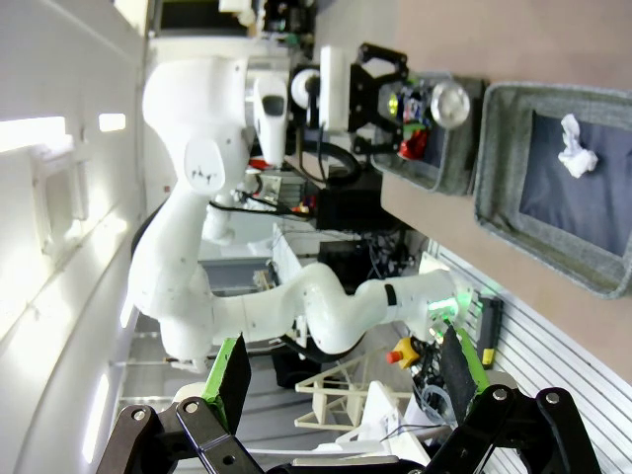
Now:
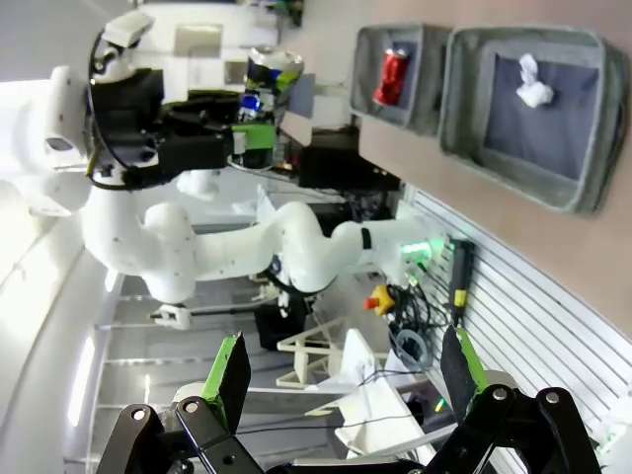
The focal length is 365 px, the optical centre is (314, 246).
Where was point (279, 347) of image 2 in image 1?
[297, 388]
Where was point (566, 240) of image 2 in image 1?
[605, 316]
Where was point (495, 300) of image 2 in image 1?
[524, 360]
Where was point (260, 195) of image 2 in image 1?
[275, 234]
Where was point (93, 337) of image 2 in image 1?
[107, 373]
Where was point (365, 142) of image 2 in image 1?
[389, 199]
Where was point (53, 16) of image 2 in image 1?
[63, 50]
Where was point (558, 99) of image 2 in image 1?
[602, 165]
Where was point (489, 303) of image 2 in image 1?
[518, 362]
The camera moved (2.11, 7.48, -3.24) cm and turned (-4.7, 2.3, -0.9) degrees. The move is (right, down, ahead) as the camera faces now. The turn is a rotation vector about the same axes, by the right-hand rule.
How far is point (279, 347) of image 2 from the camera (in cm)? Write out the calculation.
Same point in image 1: (297, 388)
Lens distortion: too large to triangulate
Depth ≈ 248.5 cm
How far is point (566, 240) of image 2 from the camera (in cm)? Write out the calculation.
Same point in image 1: (605, 316)
Lens distortion: too large to triangulate
Depth ≈ 41.4 cm
